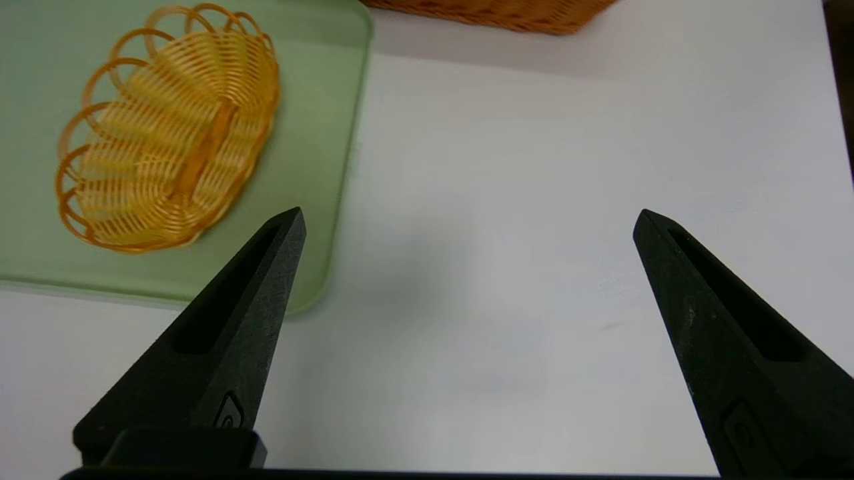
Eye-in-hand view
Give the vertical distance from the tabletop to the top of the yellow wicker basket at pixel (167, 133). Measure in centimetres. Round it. 5 cm
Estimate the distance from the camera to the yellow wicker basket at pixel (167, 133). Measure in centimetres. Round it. 31 cm
